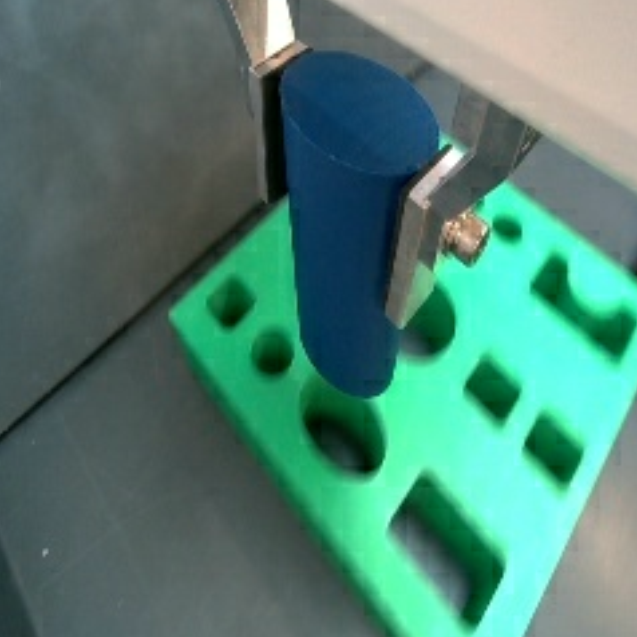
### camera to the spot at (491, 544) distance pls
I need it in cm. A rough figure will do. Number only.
21

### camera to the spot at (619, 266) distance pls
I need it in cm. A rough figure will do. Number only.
35

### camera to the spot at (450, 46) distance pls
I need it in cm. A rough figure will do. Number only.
7

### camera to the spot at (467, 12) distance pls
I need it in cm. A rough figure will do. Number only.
7

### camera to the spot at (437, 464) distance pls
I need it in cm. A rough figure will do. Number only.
23

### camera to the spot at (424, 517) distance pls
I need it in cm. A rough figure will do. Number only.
26

